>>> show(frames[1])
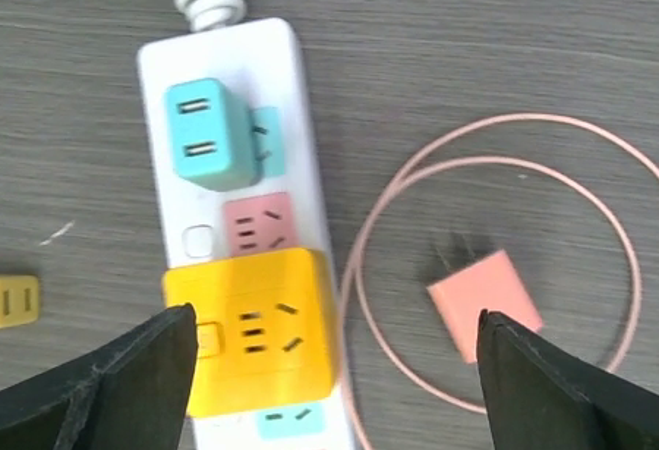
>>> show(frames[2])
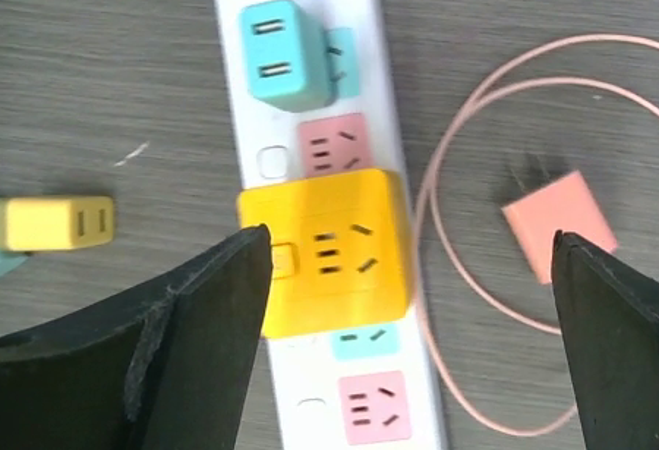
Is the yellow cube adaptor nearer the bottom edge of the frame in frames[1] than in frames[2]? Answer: Yes
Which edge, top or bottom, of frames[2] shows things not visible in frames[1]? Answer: Bottom
